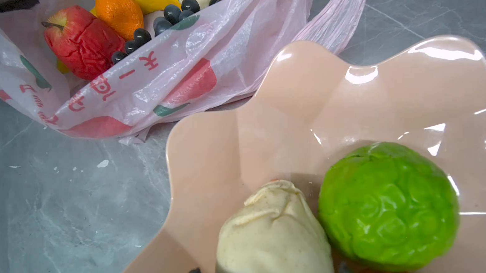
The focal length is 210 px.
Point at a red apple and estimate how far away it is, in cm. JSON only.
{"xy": [82, 41], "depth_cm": 22.9}
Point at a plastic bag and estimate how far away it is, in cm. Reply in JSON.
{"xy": [199, 67], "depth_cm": 16.1}
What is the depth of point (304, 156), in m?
0.163
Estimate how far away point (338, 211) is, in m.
0.105
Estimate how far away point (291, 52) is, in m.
0.147
